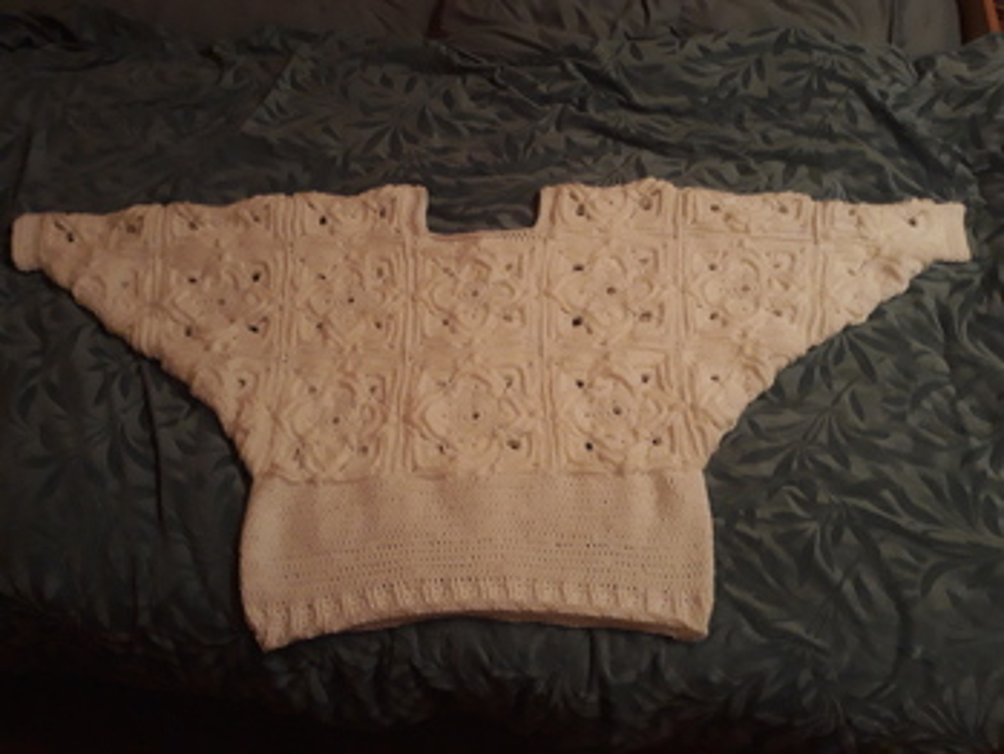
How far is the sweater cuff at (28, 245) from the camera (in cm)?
112.8
